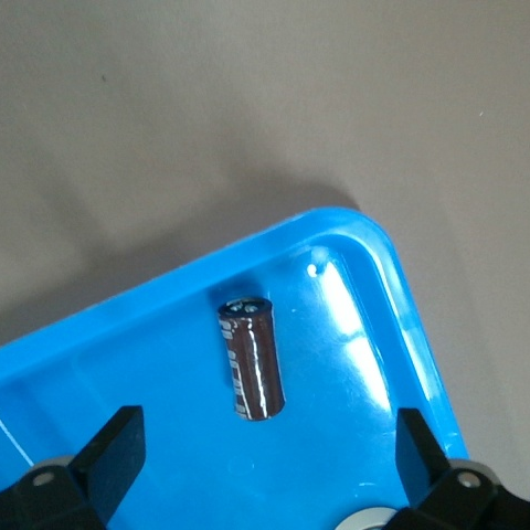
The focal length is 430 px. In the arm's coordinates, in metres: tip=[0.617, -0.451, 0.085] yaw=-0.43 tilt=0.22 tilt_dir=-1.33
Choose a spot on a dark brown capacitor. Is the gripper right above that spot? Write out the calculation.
Dark brown capacitor: pixel (250, 359)
Where the gripper would land: (261, 360)
Gap right in the picture ≈ -0.006 m
Gap up in the picture ≈ 0.001 m
Picture right, in the arm's axes = (cos(yaw), sin(yaw)) = (cos(-0.43), sin(-0.43)) = (0.909, -0.417)
Picture up, in the arm's axes = (-sin(yaw), cos(yaw)) = (0.417, 0.909)
Move = gap right · picture right + gap up · picture up = -0.006 · (0.909, -0.417) + 0.001 · (0.417, 0.909) = (-0.005, 0.003) m
Target = tip + move = (0.617, -0.451) + (-0.005, 0.003) = (0.612, -0.448) m
Distance to move = √((-0.005)² + 0.003²) = 0.006 m
Lined up (within 0.02 m)? 0.006 < 0.02, so yes
